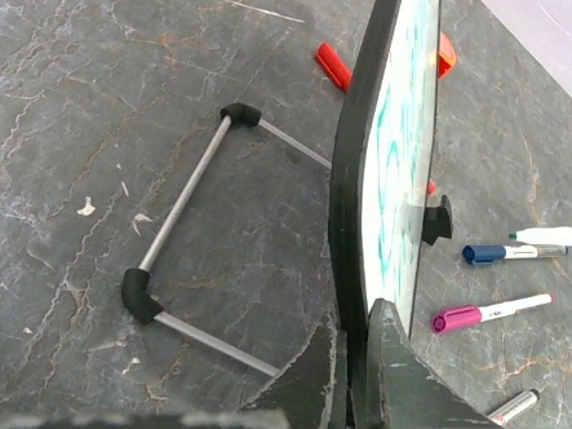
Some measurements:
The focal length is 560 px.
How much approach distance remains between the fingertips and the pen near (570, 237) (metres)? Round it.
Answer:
I'd say 0.11 metres.
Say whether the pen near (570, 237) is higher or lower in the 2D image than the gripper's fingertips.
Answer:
In the 2D image, the pen near (570, 237) appears higher than the gripper's fingertips.
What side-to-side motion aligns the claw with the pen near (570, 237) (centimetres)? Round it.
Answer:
For the pen near (570, 237): 11 centimetres right.
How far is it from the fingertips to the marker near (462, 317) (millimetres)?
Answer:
That's about 231 millimetres.
